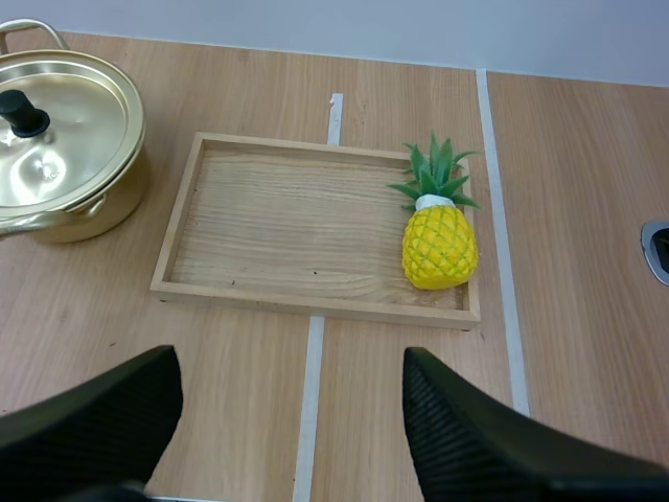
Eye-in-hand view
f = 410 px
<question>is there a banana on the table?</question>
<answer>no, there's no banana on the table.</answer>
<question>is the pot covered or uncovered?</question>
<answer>the pot is covered with its lid.</answer>
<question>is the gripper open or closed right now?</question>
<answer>the gripper is open, with a wide gap between its fingers.</answer>
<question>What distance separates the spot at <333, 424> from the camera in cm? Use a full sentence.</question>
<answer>In this image, the depth of the spot at <333, 424> is roughly 30.4 cm.</answer>
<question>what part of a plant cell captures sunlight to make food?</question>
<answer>the chloroplast</answer>
